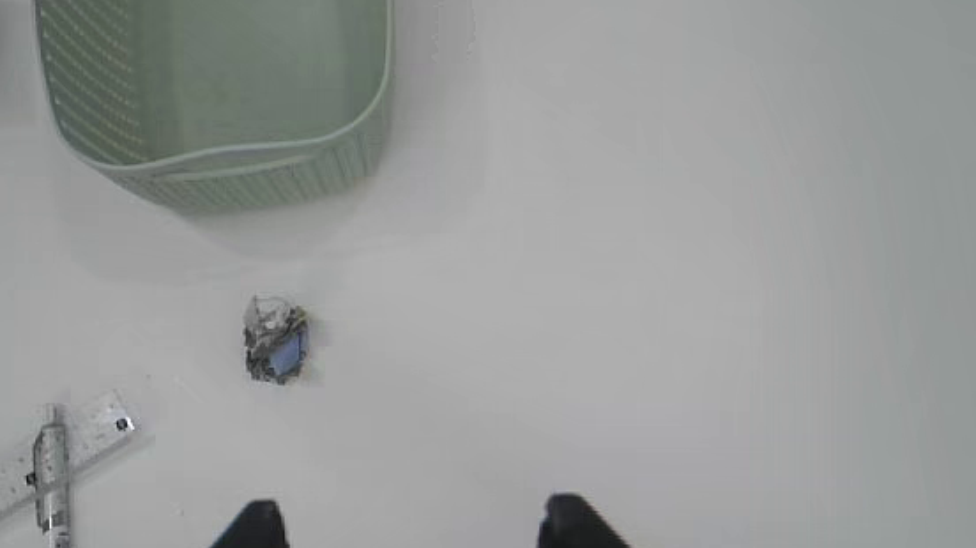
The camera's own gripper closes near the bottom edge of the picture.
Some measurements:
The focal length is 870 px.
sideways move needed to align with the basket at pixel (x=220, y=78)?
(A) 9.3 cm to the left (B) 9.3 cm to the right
A
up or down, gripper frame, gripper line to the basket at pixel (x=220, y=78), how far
0.7 cm up
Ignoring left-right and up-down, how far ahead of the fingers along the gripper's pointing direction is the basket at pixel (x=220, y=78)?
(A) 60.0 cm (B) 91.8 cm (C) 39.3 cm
C
